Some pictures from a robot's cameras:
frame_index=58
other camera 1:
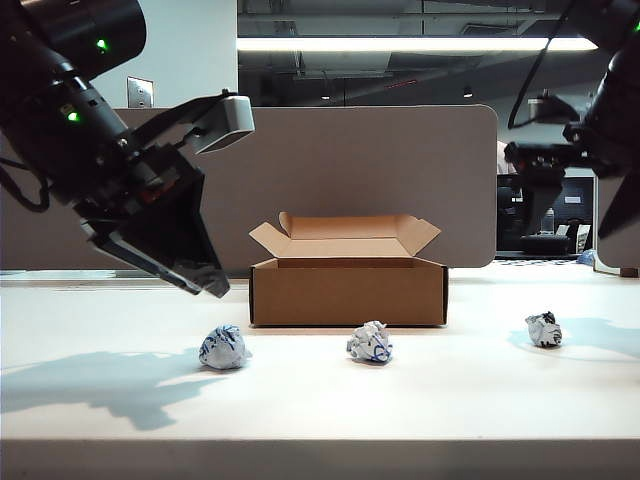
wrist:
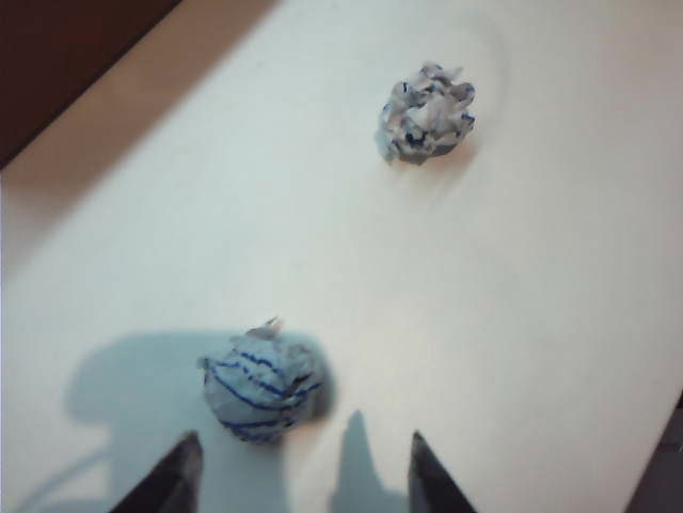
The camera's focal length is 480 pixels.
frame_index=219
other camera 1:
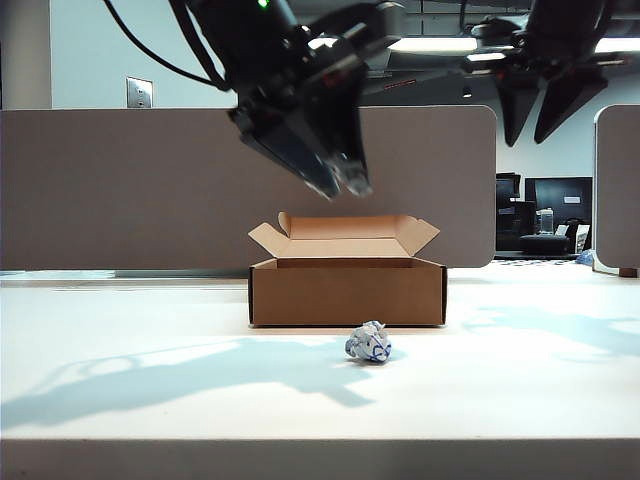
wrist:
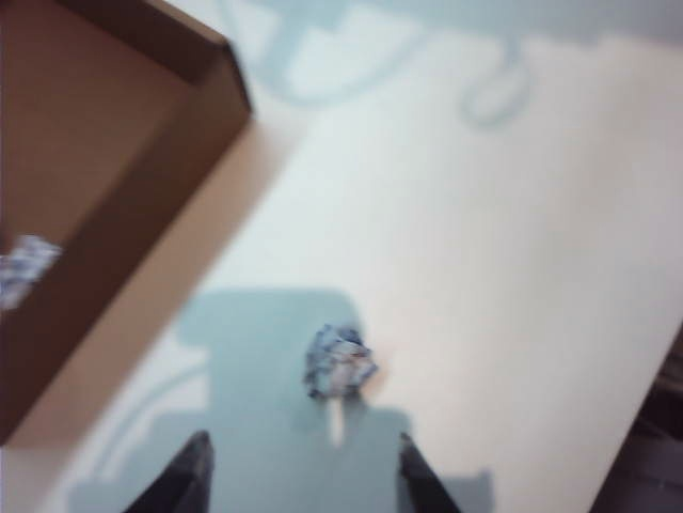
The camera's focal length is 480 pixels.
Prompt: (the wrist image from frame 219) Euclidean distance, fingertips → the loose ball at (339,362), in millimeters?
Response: 118 mm.

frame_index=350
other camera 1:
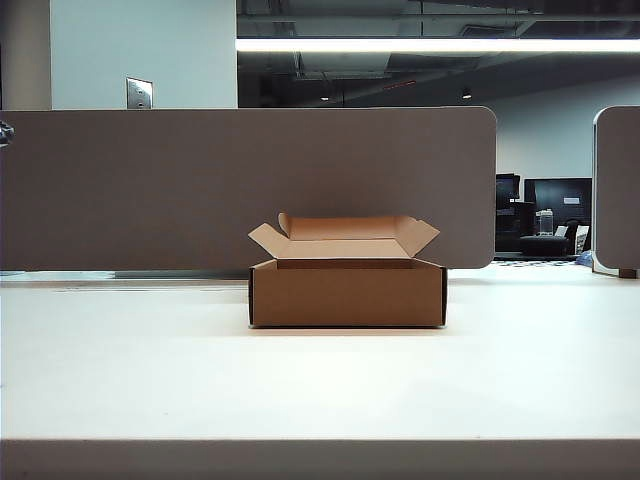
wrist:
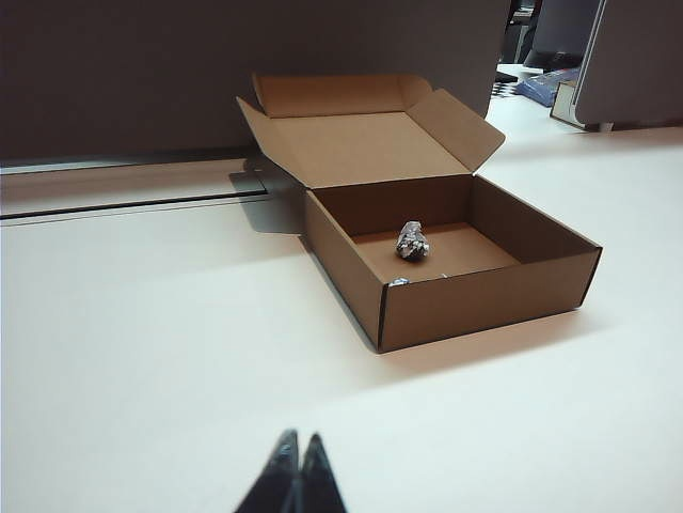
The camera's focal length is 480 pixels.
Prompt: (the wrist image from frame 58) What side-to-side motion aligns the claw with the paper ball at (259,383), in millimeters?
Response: Left 16 mm.

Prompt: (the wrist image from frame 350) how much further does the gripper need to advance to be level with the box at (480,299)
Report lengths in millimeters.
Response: 257 mm.

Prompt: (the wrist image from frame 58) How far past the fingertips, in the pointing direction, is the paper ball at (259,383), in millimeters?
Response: 36 mm.

